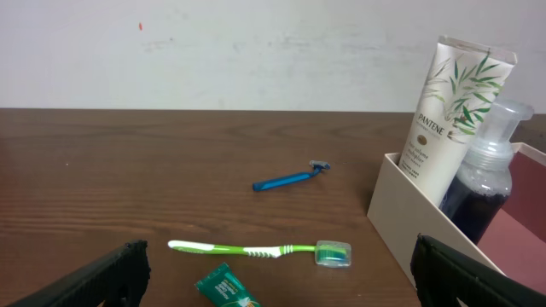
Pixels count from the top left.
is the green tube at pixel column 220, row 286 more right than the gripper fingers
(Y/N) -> N.
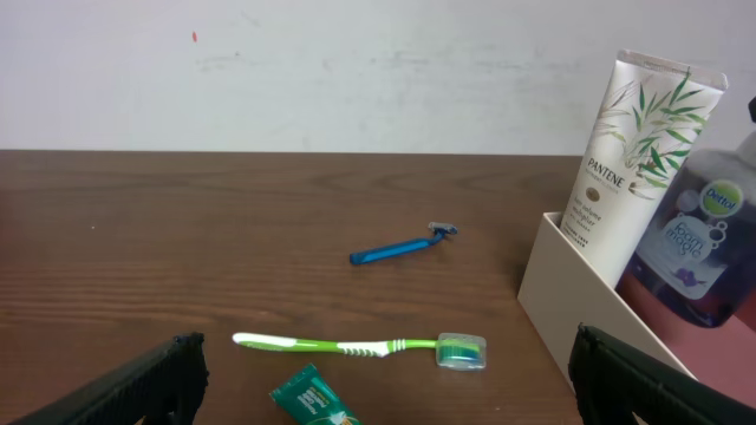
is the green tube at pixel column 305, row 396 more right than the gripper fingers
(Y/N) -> N.
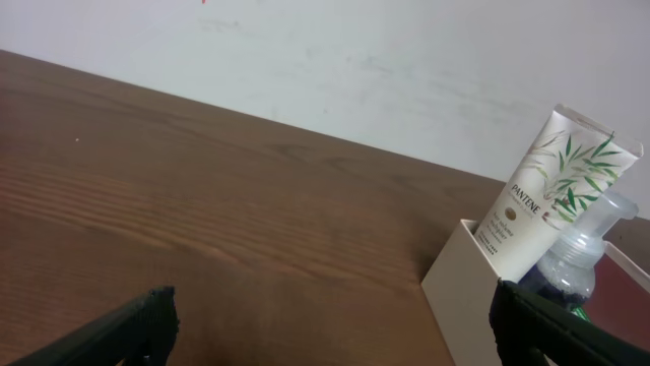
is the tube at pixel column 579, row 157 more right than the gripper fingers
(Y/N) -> Y.
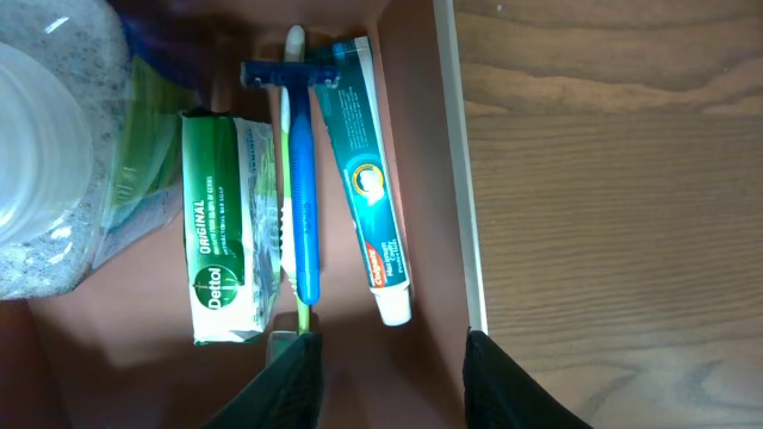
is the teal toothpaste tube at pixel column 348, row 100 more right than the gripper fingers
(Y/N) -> N.
